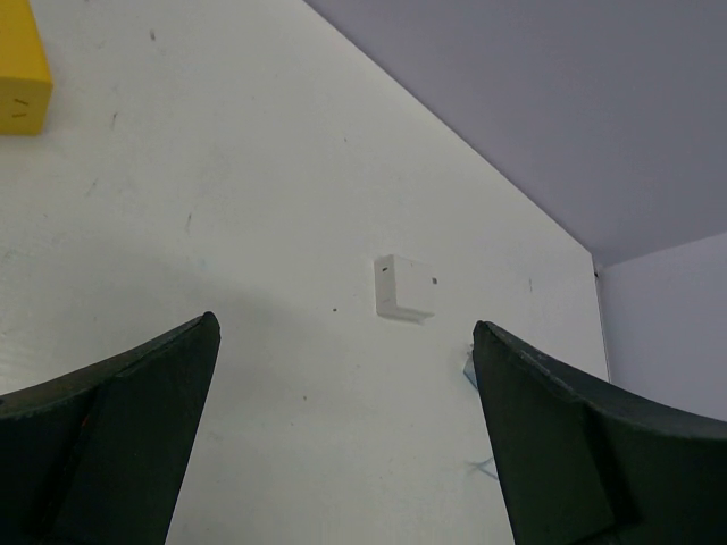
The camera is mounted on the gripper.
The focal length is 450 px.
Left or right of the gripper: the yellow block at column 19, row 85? left
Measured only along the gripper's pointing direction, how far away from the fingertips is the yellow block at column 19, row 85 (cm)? approx. 13.8 cm
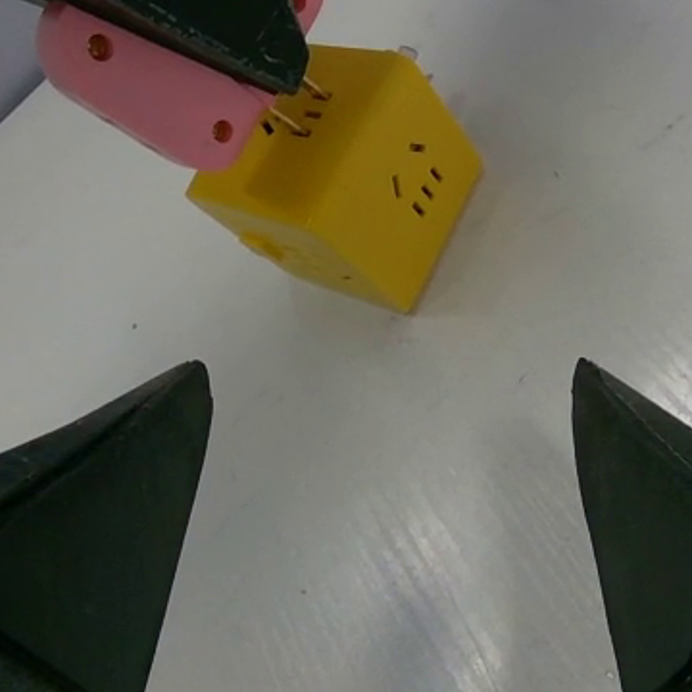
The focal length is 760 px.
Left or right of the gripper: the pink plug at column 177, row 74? left
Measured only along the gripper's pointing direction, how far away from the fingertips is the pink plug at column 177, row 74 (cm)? approx. 7.7 cm
